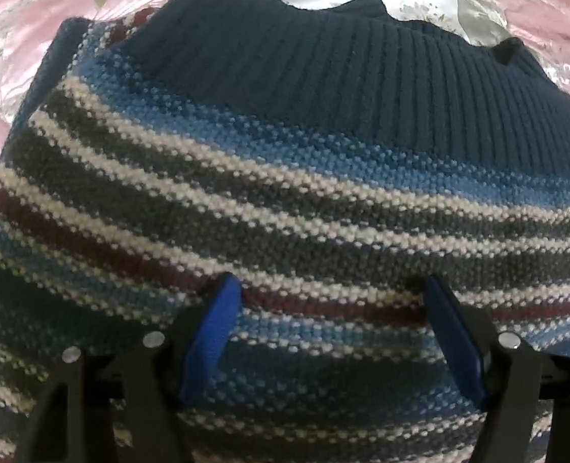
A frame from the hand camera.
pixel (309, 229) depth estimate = 11.5 centimeters
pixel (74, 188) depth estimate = 10.8 centimeters
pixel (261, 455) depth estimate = 9.5 centimeters
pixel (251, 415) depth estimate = 9.9 centimeters
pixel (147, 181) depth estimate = 11.4 centimeters
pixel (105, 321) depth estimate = 10.2 centimeters
